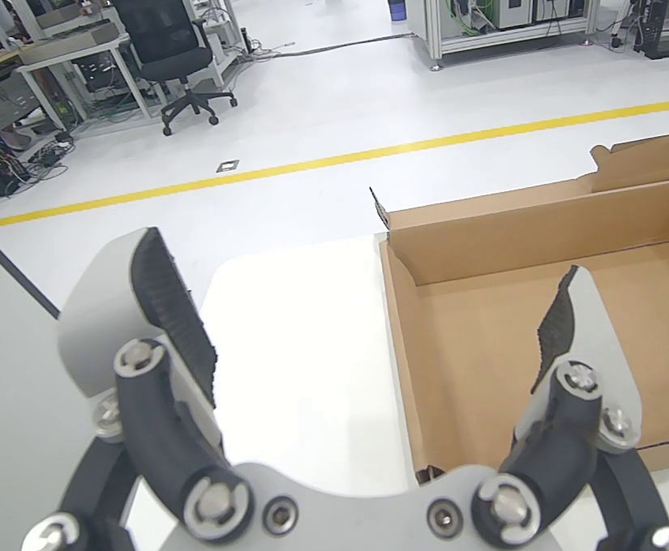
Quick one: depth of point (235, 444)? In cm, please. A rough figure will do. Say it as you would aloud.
thirty-four centimetres
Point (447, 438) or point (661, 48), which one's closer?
point (447, 438)
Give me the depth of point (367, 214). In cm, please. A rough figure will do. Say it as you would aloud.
one hundred seventy-five centimetres
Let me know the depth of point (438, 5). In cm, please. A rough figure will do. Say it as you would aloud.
two hundred forty-six centimetres
